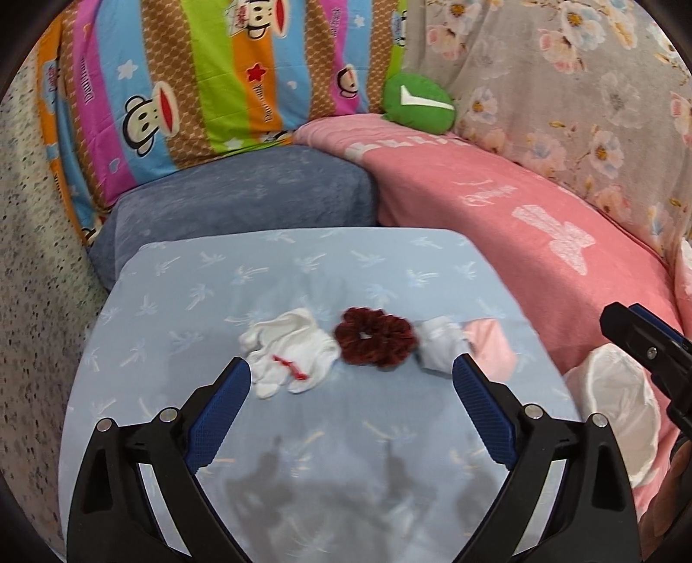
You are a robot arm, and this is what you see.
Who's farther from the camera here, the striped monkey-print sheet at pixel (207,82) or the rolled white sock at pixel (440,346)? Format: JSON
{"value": "striped monkey-print sheet"}

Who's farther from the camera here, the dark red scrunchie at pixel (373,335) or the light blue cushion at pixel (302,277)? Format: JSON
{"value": "light blue cushion"}

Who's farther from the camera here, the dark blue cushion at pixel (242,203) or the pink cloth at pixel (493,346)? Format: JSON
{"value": "dark blue cushion"}

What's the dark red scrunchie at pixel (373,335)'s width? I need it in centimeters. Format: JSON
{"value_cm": 6}

